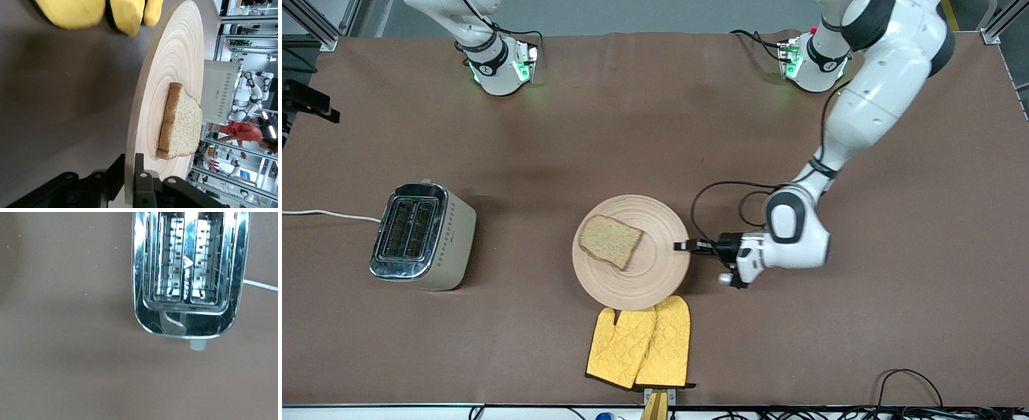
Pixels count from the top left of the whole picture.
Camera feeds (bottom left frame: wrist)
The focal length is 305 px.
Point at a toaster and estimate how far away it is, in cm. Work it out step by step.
Pixel: (190, 246)
Endpoints: (132, 244), (247, 250)
Size in pixels = sqrt((247 - 132)^2 + (250 - 244)^2) = 115 px
Physical size ≈ 15.4 cm
Depth = focal length * physical size / size in pixels = 305 * 15.4 / 115 = 40.8 cm
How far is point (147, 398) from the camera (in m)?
0.67
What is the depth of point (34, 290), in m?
0.61
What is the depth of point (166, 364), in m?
0.65
